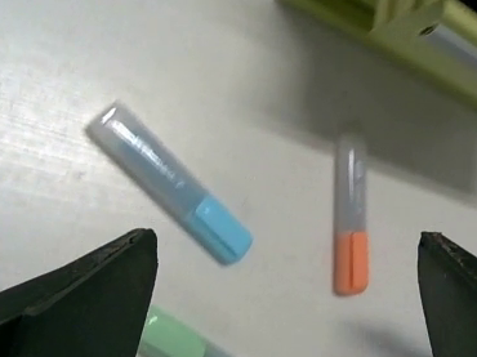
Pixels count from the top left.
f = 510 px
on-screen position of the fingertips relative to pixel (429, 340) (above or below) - Above.
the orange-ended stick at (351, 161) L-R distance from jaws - 0.041 meters to the right.
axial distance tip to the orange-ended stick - 0.172 meters.
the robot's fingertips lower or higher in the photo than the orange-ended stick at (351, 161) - Lower.
